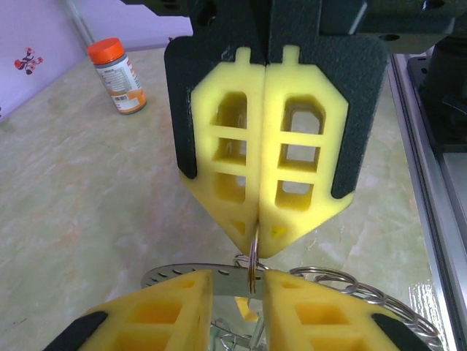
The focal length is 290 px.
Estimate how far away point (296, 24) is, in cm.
6.2
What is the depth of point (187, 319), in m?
0.062
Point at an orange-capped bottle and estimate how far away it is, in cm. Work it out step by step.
Pixel: (107, 55)
Endpoints: (104, 83), (132, 68)
Span in the image = sqrt((132 - 104)^2 + (83 - 68)^2) = 32 px
Real span: about 5.0 cm
Depth = focal length * real span / span in the image = 290 * 5.0 / 32 = 45.3 cm
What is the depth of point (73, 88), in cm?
62.4
